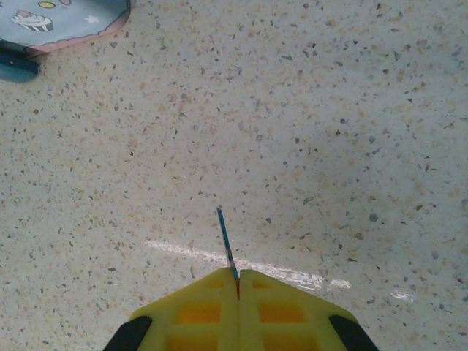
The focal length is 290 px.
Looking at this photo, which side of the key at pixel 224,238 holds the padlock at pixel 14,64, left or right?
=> left
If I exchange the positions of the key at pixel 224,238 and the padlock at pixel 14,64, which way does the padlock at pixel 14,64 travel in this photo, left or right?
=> right
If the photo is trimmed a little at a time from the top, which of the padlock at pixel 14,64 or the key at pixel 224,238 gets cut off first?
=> the padlock
